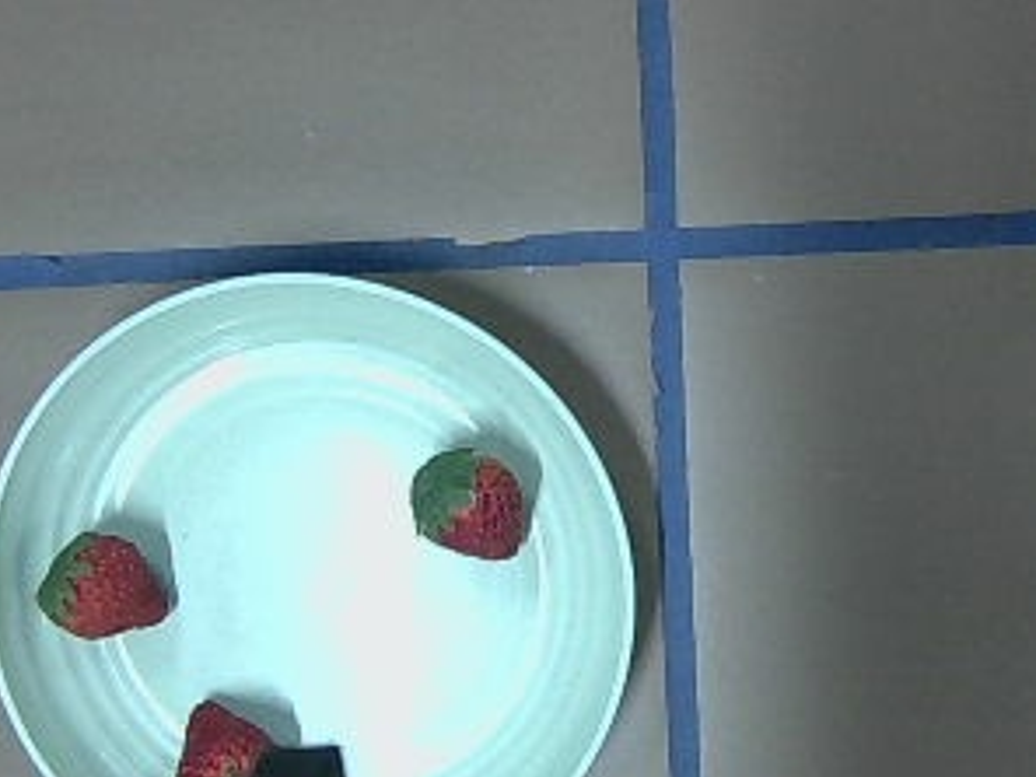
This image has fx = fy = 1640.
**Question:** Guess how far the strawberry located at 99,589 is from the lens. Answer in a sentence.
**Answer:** Looking through the camera, the strawberry located at 99,589 is about 49.2 centimeters away.

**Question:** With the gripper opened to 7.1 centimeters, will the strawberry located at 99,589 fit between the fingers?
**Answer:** yes

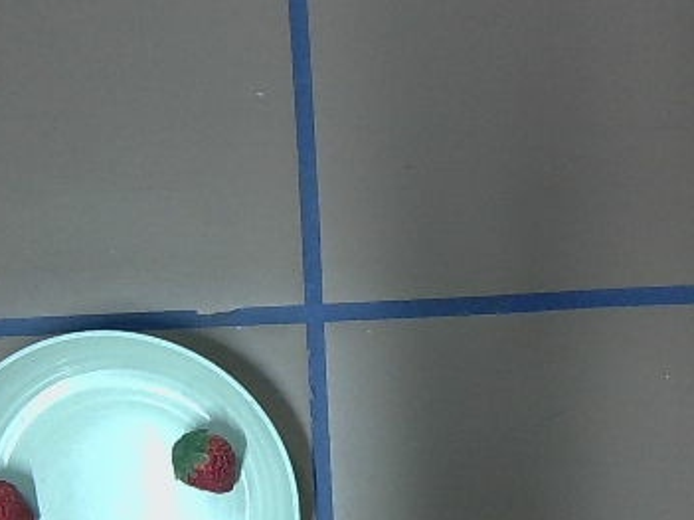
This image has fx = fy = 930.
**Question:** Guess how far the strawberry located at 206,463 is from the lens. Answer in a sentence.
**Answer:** Looking through the camera, the strawberry located at 206,463 is about 47.8 centimeters away.

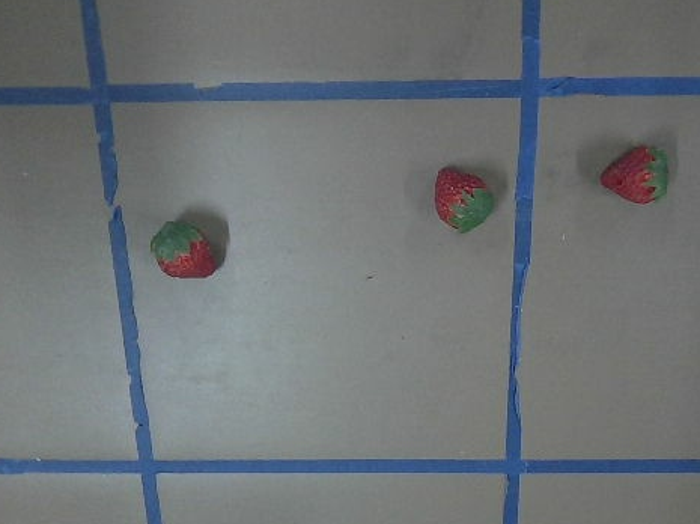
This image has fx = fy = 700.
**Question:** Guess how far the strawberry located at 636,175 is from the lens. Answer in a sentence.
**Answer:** Looking through the camera, the strawberry located at 636,175 is about 38.2 centimeters away.

